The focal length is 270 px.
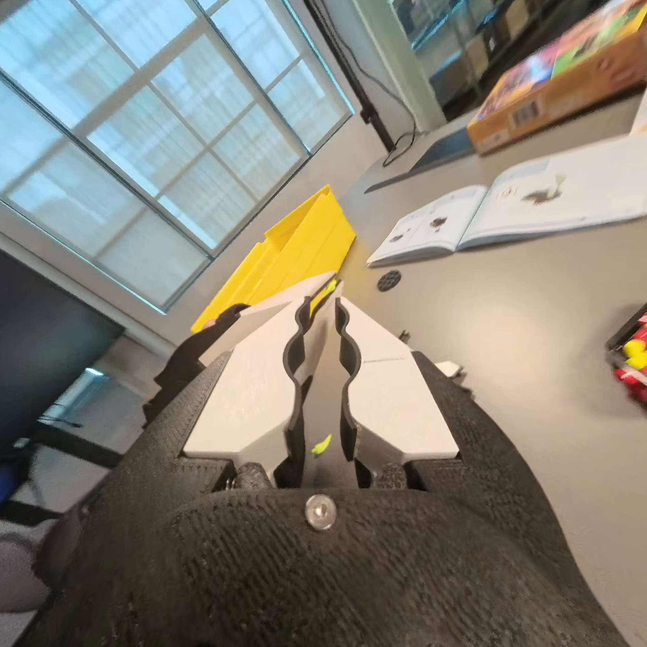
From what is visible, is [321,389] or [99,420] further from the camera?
[99,420]

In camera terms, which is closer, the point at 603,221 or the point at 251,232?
the point at 603,221

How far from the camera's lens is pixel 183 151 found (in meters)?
2.48

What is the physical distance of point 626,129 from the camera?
237 mm

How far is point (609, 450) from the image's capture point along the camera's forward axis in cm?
12.3

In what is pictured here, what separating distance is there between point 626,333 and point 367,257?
31.7cm

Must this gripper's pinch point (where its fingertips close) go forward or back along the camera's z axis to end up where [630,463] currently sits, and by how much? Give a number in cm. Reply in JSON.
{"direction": "back", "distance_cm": 3.6}

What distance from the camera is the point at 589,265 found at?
0.18 metres

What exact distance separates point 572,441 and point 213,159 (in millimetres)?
3155

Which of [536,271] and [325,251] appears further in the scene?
[325,251]

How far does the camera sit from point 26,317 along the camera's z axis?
1077mm

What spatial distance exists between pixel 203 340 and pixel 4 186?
10.422ft

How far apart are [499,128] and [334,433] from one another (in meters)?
0.42

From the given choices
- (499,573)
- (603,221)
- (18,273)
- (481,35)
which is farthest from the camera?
(481,35)

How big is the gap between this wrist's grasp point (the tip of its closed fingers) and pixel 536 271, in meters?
0.17

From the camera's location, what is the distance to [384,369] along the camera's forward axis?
0.289 ft

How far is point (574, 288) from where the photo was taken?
0.18 metres

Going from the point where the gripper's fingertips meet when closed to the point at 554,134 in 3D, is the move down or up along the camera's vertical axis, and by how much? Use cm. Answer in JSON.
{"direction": "up", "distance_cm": 19.8}

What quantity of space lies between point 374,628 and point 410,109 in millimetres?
3712

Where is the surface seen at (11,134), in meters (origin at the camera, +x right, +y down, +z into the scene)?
(-2.314, -1.400, 2.016)

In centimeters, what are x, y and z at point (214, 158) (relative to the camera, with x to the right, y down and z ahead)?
(-103.3, -156.5, 258.1)

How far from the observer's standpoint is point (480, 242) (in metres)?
0.26

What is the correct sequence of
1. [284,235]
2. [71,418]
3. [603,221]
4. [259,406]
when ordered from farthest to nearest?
[71,418] > [284,235] > [603,221] > [259,406]

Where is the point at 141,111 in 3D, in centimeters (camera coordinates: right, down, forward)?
(-154.1, -179.5, 229.7)

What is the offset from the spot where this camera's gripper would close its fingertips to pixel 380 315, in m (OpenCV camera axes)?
(0.064, 0.005, 0.151)

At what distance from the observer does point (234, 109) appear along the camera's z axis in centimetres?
257.3

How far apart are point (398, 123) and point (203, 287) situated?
273.0 cm
